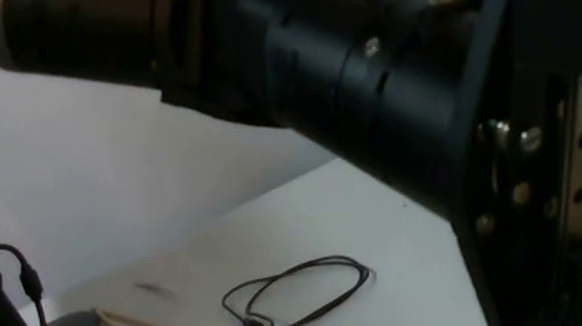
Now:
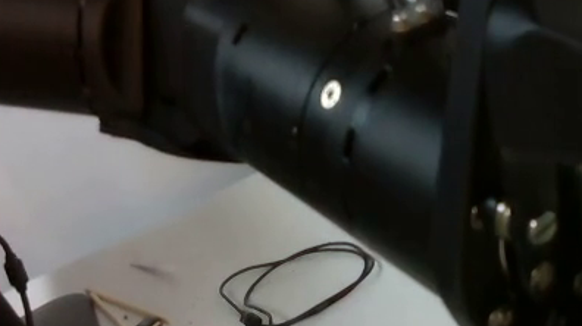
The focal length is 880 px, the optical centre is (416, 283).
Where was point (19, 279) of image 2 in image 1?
[34, 289]
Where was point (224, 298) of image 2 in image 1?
[226, 309]
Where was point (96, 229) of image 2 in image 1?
[97, 258]
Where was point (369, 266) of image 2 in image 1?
[364, 276]
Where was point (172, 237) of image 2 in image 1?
[174, 258]
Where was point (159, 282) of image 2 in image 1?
[163, 298]
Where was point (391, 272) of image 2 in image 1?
[385, 281]
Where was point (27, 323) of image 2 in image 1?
out of view
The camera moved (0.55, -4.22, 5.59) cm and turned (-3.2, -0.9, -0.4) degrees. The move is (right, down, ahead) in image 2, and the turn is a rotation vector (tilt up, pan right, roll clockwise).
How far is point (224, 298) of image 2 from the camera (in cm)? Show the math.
Same point in image 1: (226, 309)
Lens distortion: small
Corrected for the turn = (226, 309) rotated by (3.2, 0.9, 0.4) degrees = (240, 259)
Parallax in y = 259 - 298 = -39 px
Pixels from centre = 259 - 283 = -24 px
Depth = (focal length · move down - pixels from centre · move ahead) / parallax = (880 · (-4.22) - (-24) · 5.59) / (-39) = (-3713.6 - (-134.16)) / (-39) = -3579.44 / (-39) = 91.8 cm
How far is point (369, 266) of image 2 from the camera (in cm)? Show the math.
Same point in image 1: (364, 276)
Lens distortion: small
Corrected for the turn = (364, 276) rotated by (3.2, 0.9, 0.4) degrees = (378, 226)
Parallax in y = 226 - 266 = -40 px
Pixels from centre = 226 - 283 = -57 px
Depth = (focal length · move down - pixels from centre · move ahead) / parallax = (880 · (-4.22) - (-57) · 5.59) / (-40) = (-3713.6 - (-318.63)) / (-40) = -3394.97 / (-40) = 84.9 cm
